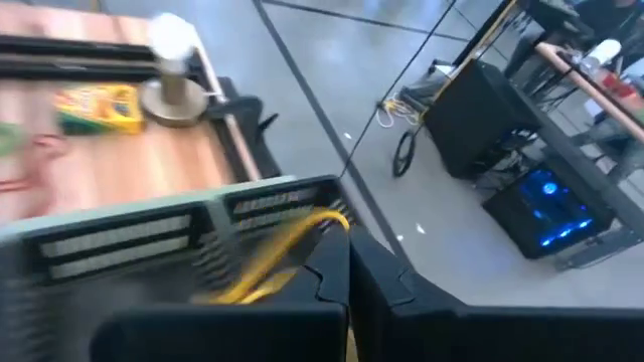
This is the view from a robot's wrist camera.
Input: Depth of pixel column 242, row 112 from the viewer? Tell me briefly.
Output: About 0.56 metres.
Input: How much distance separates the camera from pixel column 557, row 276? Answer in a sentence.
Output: Its depth is about 2.05 metres.
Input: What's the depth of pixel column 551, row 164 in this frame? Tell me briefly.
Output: Depth: 1.91 metres.
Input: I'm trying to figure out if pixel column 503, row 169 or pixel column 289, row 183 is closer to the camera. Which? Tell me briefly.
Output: Pixel column 289, row 183, I think.
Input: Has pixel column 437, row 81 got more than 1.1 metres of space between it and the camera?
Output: Yes
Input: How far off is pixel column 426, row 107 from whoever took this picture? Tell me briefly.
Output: Roughly 2.51 metres.
